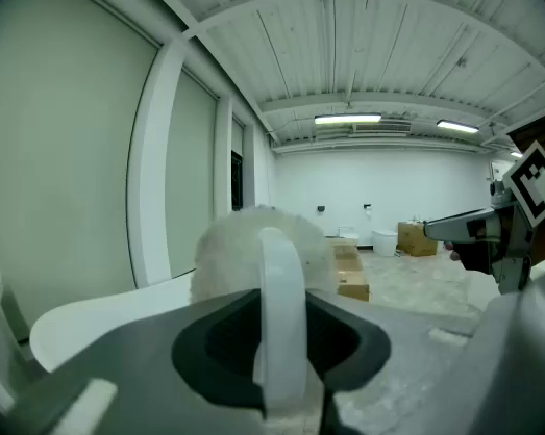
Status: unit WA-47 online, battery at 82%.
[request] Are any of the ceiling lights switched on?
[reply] Yes, there are lit light fixtures on the ceiling.
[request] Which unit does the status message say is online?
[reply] Unit WA-47.
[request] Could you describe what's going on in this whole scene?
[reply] This is a wide, fisheye-like view of a pale room with white walls, tall covered panels on the left and an exposed ceiling. A fuzzy white object with a curved white strip sits close to the camera, in front of dark gripper parts. Another gripper-like device with a black-and-white marker is on the right, and brown boxes and a white bin-like container are further back.
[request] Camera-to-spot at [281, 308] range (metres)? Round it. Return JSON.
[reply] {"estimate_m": 0.1}
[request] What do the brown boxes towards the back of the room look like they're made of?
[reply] They look like they're made of cardboard.
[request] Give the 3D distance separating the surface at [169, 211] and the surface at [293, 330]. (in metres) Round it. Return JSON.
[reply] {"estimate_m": 1.4}
